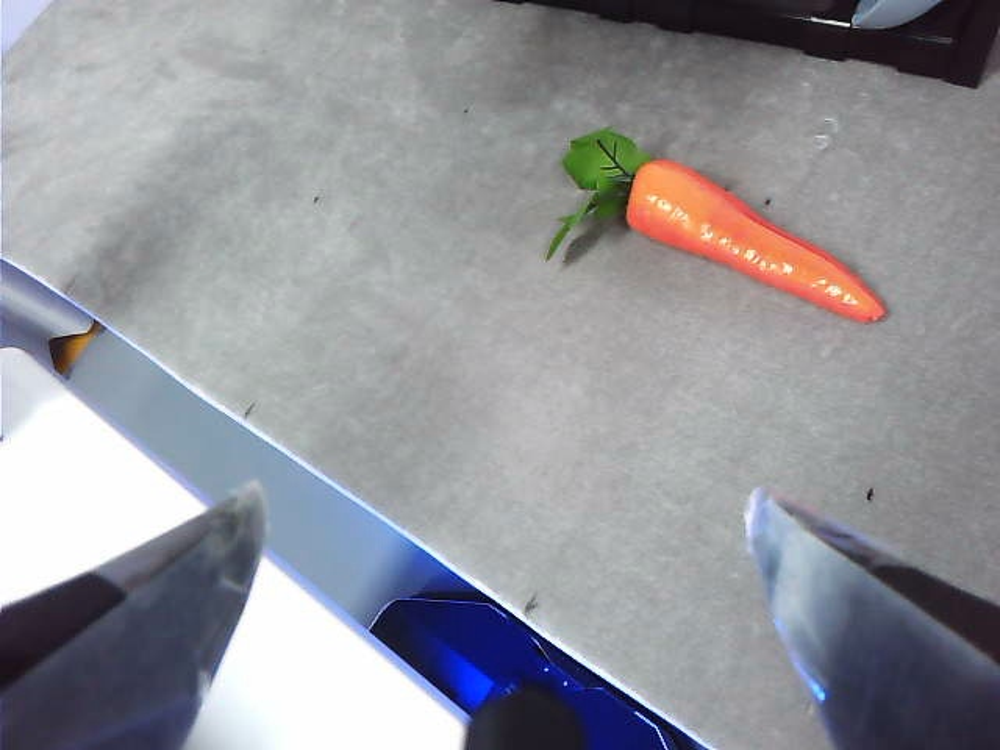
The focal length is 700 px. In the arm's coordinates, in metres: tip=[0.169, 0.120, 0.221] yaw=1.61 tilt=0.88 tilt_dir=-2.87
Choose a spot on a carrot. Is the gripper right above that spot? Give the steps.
Carrot: at (675, 207)
Going straight down, the gripper lands at: (638, 644)
Gap right in the image ~ 0.040 m
Gap up in the image ~ 0.207 m
Image right, in the arm's axes = (cos(yaw), sin(yaw)) = (cos(1.61), sin(1.61)) = (-0.039, 0.999)
Image up, in the arm's axes = (-sin(yaw), cos(yaw)) = (-0.999, -0.039)
Move = gap right * image right + gap up * image up = 0.040 * (-0.039, 0.999) + 0.207 * (-0.999, -0.039) = (-0.208, 0.032) m
New position = tip + move = (0.169, 0.120) + (-0.208, 0.032) = (-0.039, 0.152) m
Distance to move = sqrt((-0.208)**2 + 0.032**2) = 0.210 m
Lined up (within 0.02 m)? 0.210 >= 0.02, so no
